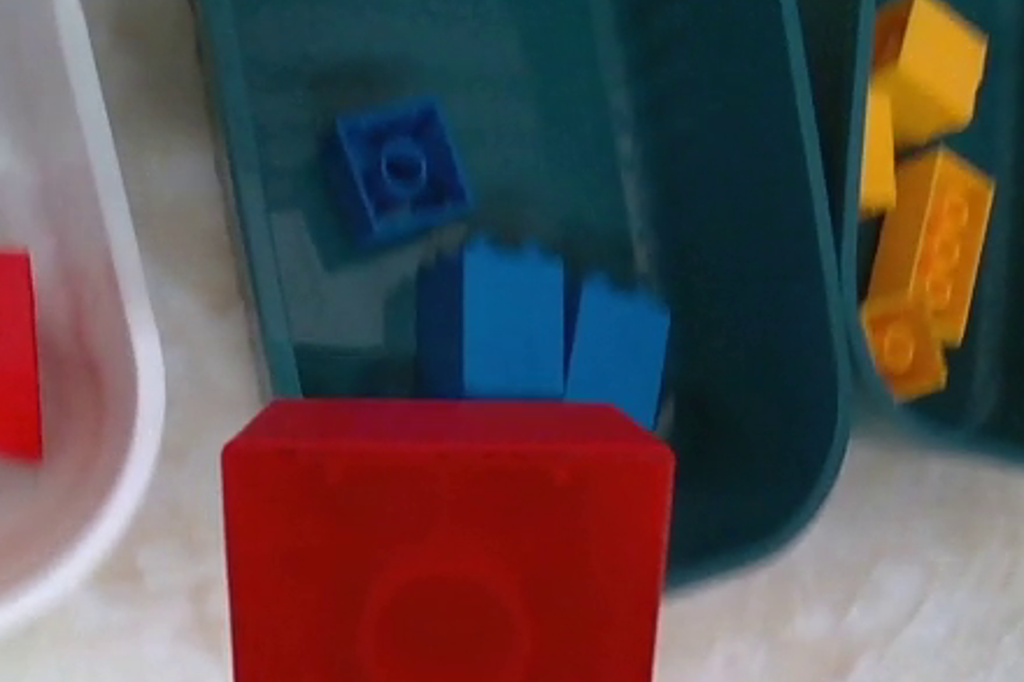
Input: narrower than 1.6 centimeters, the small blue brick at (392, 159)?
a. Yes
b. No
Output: b
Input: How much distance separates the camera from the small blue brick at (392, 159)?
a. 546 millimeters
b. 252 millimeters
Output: b
